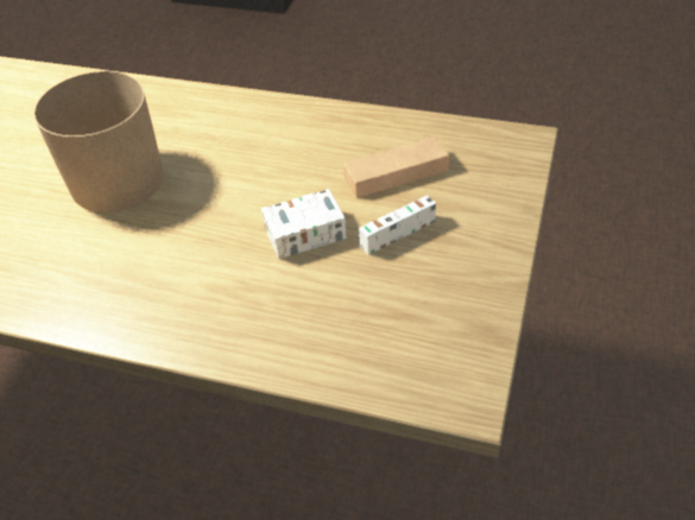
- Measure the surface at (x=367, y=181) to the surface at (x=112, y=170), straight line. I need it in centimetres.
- 32.2 cm
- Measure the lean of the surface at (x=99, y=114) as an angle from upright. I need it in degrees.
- 2°
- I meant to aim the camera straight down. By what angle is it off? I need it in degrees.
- 43°
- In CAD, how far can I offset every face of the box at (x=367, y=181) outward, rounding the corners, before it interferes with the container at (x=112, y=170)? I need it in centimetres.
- 24.7 cm
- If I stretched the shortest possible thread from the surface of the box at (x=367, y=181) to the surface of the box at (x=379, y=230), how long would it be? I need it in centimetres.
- 6.4 cm
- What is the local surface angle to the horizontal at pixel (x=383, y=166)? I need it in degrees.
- 1°
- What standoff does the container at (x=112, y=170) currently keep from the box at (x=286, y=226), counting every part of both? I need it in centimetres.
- 17.1 cm
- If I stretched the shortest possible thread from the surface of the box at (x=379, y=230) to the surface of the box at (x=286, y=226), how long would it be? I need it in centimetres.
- 2.2 cm
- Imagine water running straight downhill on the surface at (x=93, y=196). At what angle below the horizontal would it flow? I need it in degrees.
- 87°
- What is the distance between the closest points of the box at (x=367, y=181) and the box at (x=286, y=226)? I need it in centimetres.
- 3.9 cm
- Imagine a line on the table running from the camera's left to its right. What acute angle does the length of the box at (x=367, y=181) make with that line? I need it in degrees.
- 21°
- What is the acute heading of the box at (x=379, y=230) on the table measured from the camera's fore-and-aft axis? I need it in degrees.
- 61°
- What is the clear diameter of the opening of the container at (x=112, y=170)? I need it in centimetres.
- 13.5 cm
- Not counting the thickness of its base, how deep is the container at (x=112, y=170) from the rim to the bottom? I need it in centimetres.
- 12.2 cm
